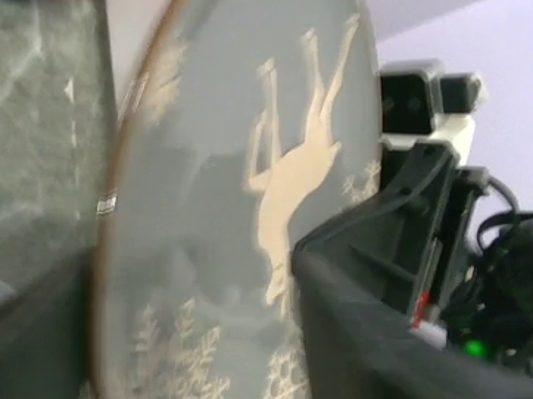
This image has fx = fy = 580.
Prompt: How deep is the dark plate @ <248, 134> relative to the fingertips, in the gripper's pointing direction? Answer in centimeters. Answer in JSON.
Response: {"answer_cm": 5.8}

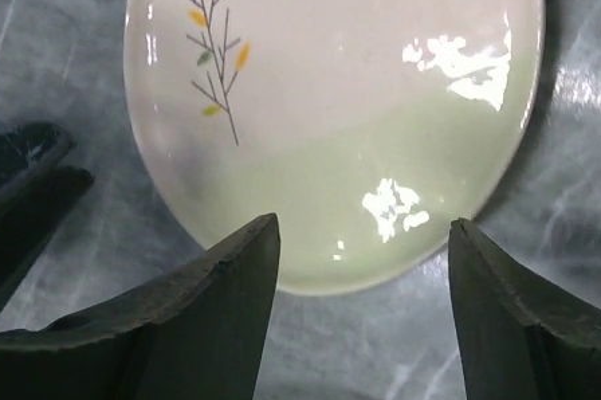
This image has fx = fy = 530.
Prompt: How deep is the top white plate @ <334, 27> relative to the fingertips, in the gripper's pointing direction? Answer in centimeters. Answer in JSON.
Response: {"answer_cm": 10.0}

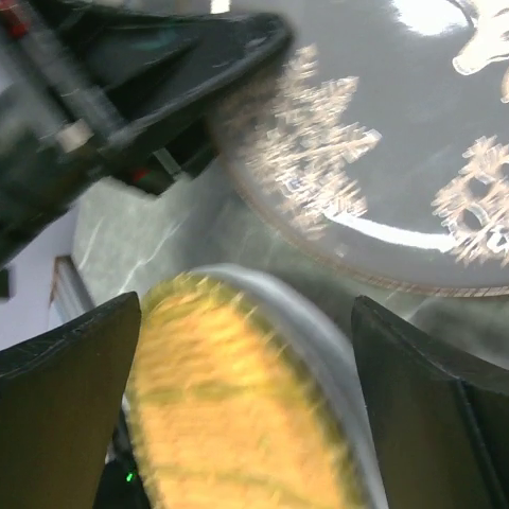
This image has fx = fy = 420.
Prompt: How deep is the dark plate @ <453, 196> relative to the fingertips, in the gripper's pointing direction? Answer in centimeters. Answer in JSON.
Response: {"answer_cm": 2.6}

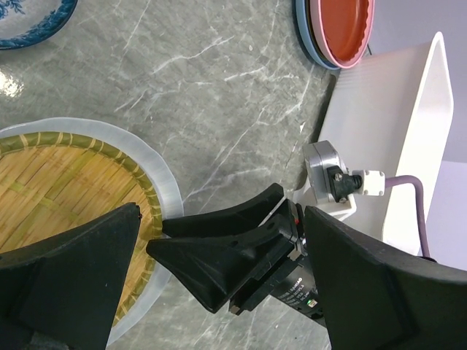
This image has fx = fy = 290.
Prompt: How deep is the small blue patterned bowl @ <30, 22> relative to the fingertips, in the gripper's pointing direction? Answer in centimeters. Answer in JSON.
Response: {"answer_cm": 11.9}

